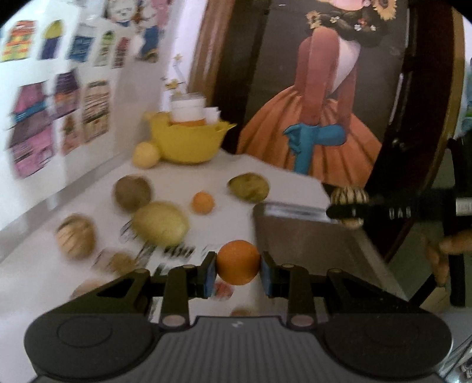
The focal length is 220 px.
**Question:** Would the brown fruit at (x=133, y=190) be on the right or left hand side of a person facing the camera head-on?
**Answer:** right

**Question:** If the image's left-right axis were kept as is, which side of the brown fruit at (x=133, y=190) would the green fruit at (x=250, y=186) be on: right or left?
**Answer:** right

